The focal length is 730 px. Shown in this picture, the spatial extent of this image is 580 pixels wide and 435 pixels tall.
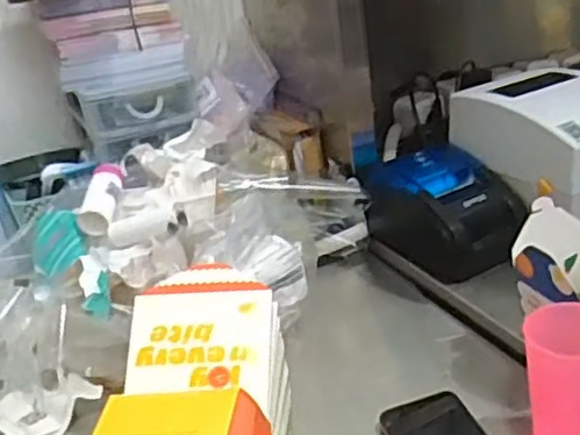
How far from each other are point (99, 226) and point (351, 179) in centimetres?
32.9

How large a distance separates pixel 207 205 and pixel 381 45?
128.9 cm

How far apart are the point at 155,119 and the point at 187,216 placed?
0.23m

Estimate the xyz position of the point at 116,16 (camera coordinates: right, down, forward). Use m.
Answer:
(-0.199, -0.237, 0.933)

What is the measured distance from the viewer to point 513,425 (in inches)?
28.86

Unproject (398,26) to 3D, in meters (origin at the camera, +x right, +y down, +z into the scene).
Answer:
(0.289, -0.491, 1.895)

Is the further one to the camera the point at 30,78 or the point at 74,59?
the point at 30,78

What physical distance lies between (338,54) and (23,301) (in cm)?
44.8

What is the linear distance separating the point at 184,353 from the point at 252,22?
677mm

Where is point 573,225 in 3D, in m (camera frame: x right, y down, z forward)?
(0.293, 0.007, 0.715)

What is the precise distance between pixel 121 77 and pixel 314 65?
9.43 inches

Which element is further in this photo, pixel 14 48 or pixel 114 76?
pixel 14 48

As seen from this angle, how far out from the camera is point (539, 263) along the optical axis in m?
0.65

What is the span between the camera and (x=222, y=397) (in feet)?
1.61

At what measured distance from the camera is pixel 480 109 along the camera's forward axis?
877 mm

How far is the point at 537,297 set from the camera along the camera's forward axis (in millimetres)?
677

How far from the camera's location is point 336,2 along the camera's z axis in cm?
86.6

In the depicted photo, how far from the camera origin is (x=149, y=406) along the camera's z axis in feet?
1.61

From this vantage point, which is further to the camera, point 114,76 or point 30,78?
point 30,78

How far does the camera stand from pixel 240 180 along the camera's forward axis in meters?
0.88

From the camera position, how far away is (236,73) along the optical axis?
3.755ft
